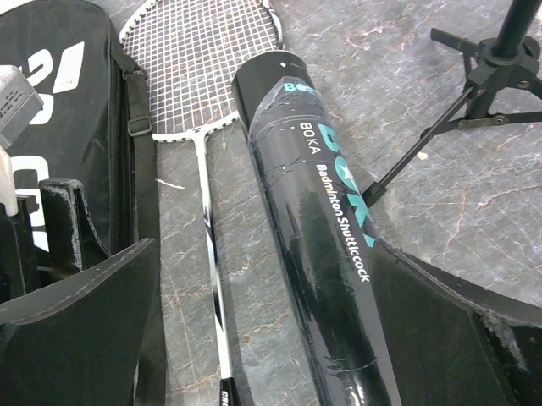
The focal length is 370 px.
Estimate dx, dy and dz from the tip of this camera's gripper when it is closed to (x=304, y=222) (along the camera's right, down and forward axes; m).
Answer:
(0.023, -0.005, 0.072)

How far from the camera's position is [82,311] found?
87 millimetres

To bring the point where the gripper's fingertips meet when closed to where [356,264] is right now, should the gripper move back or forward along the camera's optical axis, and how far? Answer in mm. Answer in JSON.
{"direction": "forward", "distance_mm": 52}

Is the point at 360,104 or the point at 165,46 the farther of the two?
the point at 165,46

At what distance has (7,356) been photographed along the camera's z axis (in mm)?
62

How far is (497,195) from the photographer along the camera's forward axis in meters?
0.265

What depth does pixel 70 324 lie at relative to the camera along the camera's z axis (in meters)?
0.082

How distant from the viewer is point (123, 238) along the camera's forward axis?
309 mm

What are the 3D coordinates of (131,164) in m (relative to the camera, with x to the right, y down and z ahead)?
(-0.125, -0.034, 0.326)

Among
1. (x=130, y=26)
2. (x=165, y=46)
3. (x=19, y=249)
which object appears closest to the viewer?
(x=19, y=249)

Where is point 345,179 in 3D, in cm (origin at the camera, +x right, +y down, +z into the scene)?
(4.7, -1.5, 23.2)

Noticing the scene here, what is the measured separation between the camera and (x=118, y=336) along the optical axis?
107mm

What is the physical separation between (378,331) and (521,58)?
0.612 ft

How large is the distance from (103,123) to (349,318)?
0.294 m

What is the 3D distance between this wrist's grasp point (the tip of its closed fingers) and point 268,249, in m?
0.134

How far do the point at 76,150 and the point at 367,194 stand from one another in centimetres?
27.2

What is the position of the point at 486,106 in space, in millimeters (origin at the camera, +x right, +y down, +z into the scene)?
(154, -69, 262)

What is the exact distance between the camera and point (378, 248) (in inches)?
5.45

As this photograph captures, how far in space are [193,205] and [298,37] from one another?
0.678ft

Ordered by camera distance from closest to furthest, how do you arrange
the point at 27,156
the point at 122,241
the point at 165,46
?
the point at 122,241 < the point at 27,156 < the point at 165,46

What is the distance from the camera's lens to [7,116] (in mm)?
180

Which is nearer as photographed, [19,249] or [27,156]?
[19,249]

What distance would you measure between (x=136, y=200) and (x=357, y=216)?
0.659ft

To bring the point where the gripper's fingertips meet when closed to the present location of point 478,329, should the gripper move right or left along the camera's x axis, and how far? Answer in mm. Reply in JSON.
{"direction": "right", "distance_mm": 45}

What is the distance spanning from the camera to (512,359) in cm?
6.3

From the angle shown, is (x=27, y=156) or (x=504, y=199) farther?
(x=27, y=156)
